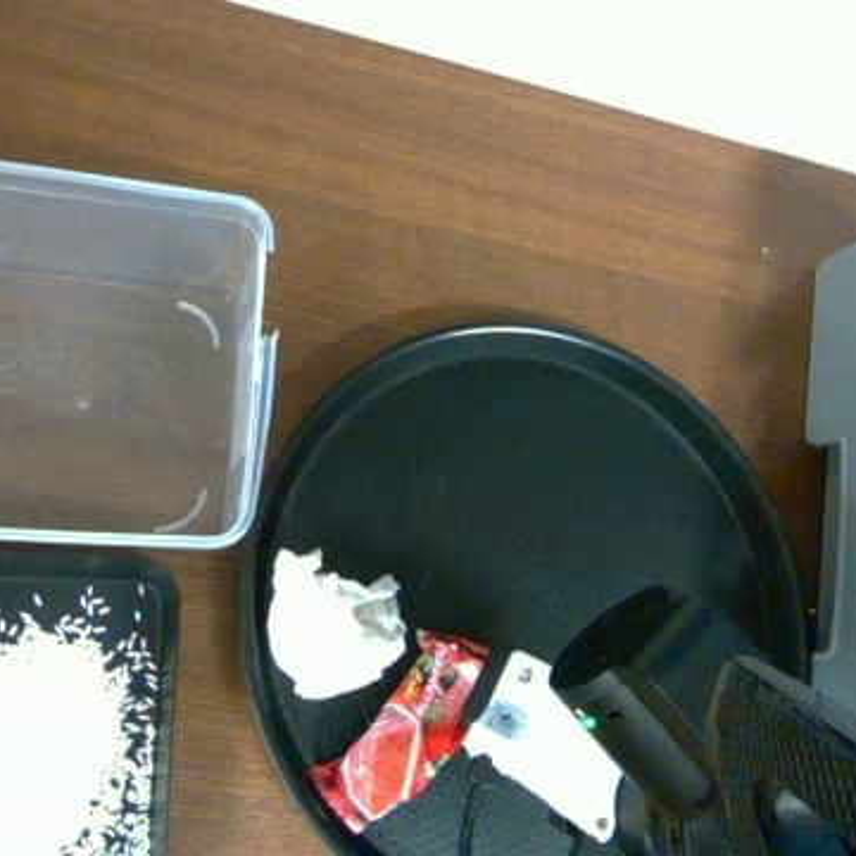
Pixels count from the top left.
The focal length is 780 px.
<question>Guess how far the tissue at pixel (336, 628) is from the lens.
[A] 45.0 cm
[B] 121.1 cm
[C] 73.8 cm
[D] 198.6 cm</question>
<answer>[A] 45.0 cm</answer>
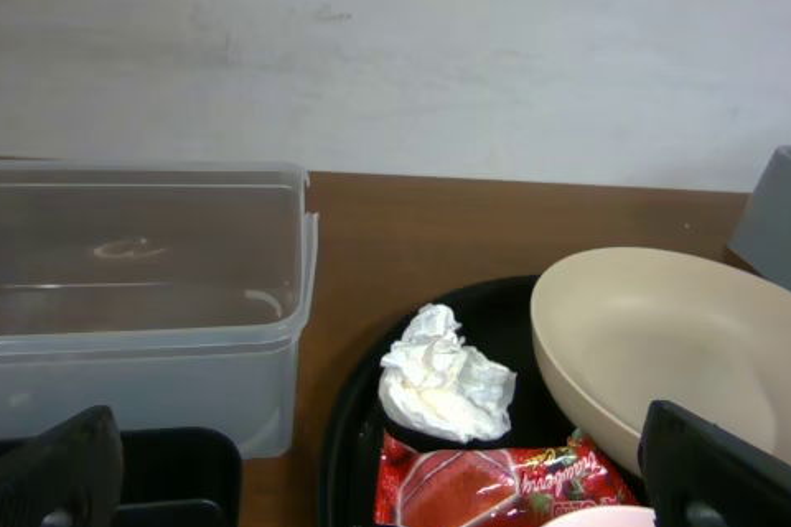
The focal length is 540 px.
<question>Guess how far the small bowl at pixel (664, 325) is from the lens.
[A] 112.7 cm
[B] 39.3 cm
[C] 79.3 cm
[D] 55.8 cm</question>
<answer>[B] 39.3 cm</answer>
